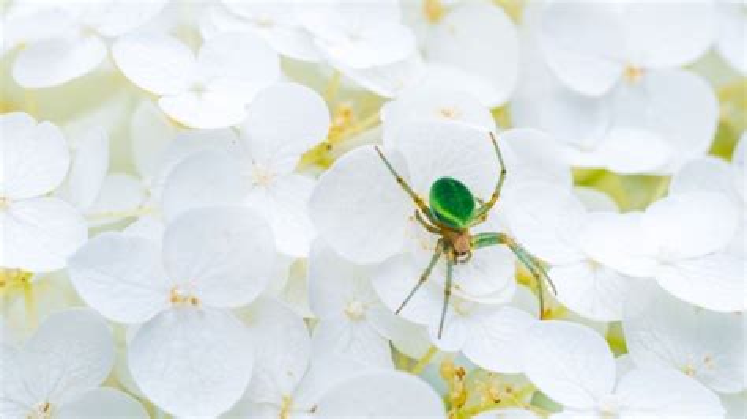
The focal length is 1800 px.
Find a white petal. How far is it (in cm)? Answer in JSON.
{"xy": [361, 207], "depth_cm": 16.9}
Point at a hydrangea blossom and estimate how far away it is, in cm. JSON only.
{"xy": [199, 74], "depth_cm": 18.1}
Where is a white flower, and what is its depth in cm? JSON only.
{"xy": [260, 166], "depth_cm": 17.4}
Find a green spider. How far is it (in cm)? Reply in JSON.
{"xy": [457, 227], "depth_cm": 17.0}
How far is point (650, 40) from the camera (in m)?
0.207
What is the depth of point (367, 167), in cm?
16.8
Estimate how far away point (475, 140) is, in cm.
17.1
